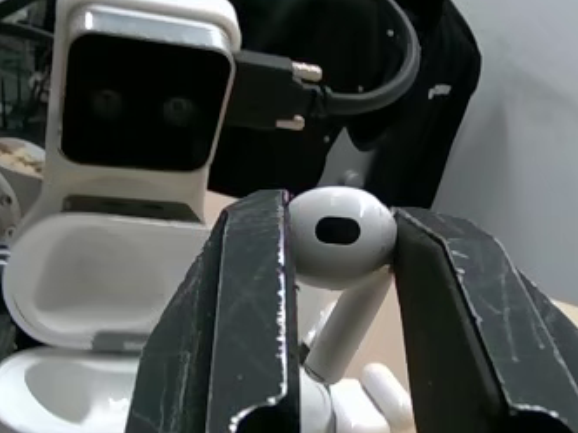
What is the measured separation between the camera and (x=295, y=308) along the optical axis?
0.068 metres

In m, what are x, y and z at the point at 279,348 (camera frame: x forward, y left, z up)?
(0.063, 0.001, -0.012)

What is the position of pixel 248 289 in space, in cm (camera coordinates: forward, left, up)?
(7.0, 0.4, -0.7)

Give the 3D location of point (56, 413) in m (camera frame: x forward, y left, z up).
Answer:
(0.120, 0.040, -0.033)

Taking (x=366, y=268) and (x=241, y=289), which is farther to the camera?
(x=366, y=268)

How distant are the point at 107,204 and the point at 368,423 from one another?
278 millimetres

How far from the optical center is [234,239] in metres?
0.079

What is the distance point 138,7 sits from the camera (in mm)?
161

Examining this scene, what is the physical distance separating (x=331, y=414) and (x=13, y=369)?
0.066 metres

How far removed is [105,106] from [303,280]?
3.35 inches

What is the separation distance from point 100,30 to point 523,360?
12.2 centimetres

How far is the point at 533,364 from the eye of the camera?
0.209 feet

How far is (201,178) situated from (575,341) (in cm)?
12.2

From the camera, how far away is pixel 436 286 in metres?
0.077

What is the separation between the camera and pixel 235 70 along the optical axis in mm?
184

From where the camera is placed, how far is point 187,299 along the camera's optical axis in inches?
2.84

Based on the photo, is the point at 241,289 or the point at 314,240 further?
the point at 314,240

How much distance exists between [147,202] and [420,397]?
10.8cm

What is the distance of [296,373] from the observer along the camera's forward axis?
0.061 meters

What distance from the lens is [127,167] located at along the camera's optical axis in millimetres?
170
